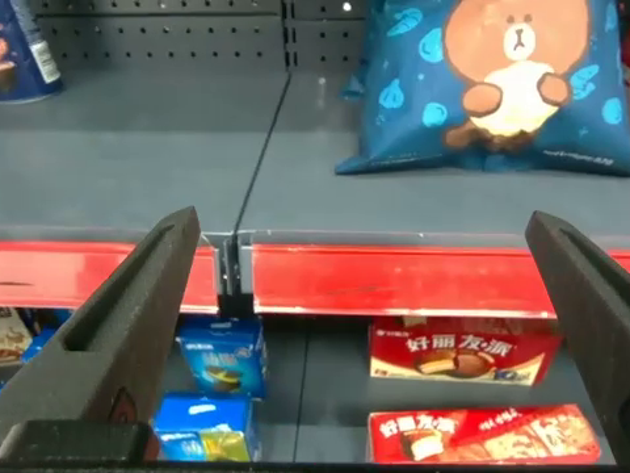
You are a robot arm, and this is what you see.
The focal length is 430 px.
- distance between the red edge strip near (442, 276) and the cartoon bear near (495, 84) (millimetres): 121
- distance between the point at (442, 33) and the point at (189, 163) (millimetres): 193
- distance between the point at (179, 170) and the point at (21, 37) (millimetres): 221
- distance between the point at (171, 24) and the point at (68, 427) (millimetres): 471
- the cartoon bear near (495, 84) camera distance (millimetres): 258
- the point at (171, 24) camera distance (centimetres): 44.9
